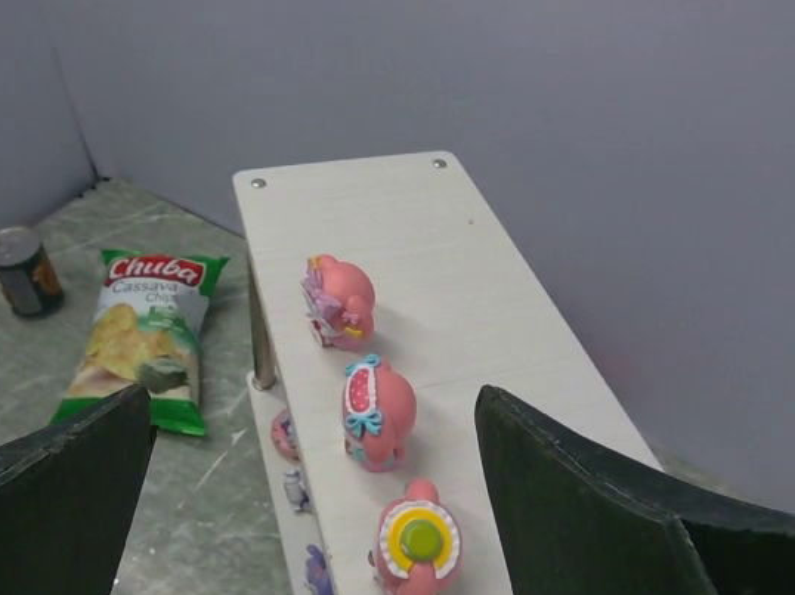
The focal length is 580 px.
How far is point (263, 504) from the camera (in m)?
0.660
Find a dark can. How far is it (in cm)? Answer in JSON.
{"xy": [15, 253], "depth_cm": 74.1}
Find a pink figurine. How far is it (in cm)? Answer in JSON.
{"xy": [415, 555], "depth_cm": 23.6}
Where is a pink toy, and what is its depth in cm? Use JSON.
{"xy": [379, 403], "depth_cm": 28.3}
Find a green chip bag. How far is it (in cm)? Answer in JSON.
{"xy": [155, 294], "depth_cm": 73.1}
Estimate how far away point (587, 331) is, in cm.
69.0
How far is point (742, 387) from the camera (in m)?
0.621
